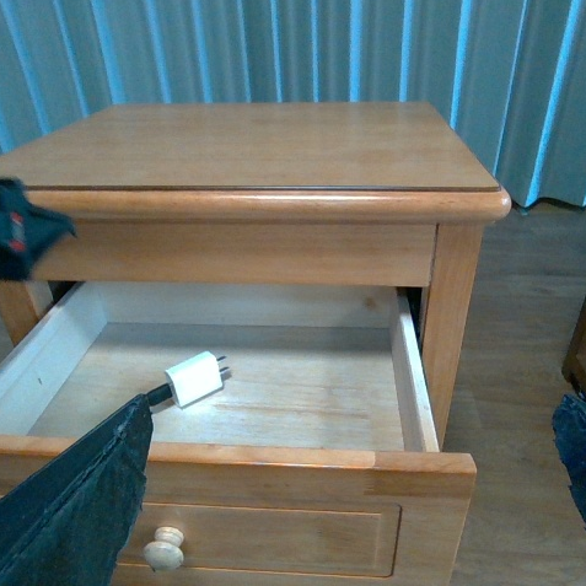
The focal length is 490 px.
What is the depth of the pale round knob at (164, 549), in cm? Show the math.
Physical span ≈ 2.0 cm
Edge pixels: (144, 549), (179, 549)
Span in pixels = 179 − 144 = 35 px
Distance from the camera = focal length × physical span ÷ span in pixels = 490 × 2.0 ÷ 35 = 28.0 cm
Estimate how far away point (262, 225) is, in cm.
39.6
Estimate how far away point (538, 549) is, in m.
0.617
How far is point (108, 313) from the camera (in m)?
0.552
